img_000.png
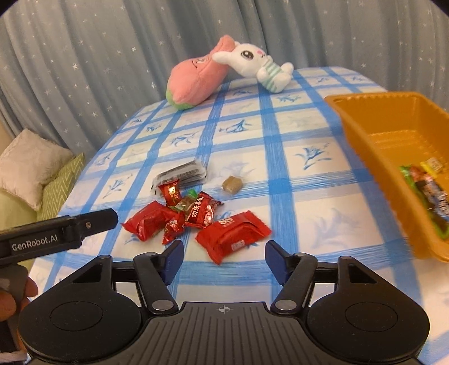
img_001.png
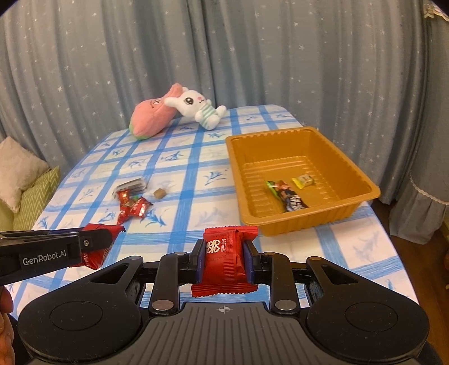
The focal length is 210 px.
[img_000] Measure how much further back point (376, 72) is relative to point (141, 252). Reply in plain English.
The distance from the camera to point (376, 72) minus the distance to point (141, 252) comes out to 30.9 cm.
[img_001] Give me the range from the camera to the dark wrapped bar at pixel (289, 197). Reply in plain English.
The dark wrapped bar at pixel (289, 197) sits 33.4 cm from the camera.
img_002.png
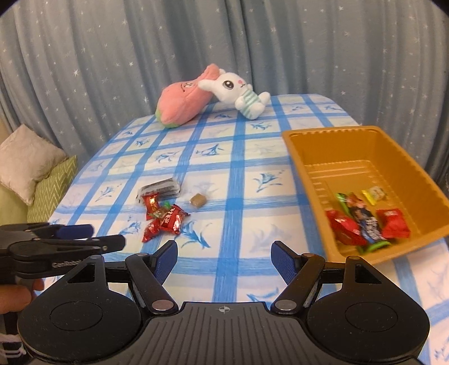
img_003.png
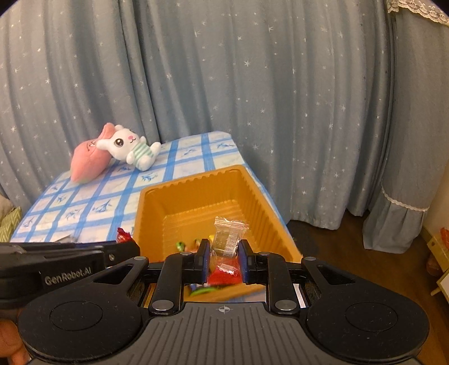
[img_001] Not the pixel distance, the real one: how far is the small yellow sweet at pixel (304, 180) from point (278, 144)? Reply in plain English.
Point (278, 144) lies at a distance from the small yellow sweet at pixel (304, 180) of about 12.2 cm.
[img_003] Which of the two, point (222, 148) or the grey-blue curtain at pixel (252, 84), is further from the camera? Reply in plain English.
Between point (222, 148) and the grey-blue curtain at pixel (252, 84), the object deeper in the scene is the grey-blue curtain at pixel (252, 84).
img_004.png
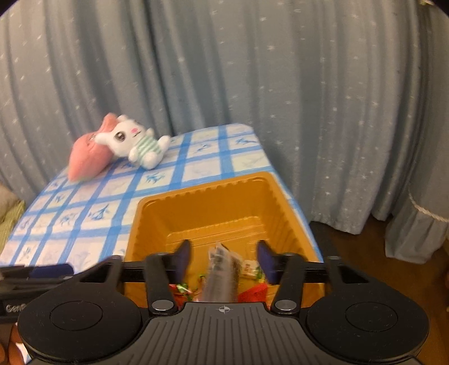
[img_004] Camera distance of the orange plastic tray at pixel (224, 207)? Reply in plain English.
The distance between the lens and the orange plastic tray at pixel (224, 207) is 32.8 cm.
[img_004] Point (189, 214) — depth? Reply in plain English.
Point (189, 214) appears at a camera distance of 32.8 cm.
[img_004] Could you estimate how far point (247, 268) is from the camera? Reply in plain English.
Point (247, 268) appears at a camera distance of 25.3 cm.
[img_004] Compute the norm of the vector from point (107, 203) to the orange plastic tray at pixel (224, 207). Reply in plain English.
The segment joining point (107, 203) and the orange plastic tray at pixel (224, 207) has a length of 29.5 cm.
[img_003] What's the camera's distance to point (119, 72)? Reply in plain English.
From where the picture was taken, point (119, 72) is about 60.2 cm away.
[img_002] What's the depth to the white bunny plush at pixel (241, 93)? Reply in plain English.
The image puts the white bunny plush at pixel (241, 93) at a depth of 51.1 cm.
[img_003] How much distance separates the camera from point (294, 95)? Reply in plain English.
The distance between the lens and point (294, 95) is 85.0 cm.
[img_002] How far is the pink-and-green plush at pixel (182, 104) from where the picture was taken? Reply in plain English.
The pink-and-green plush at pixel (182, 104) is at a depth of 54.0 cm.
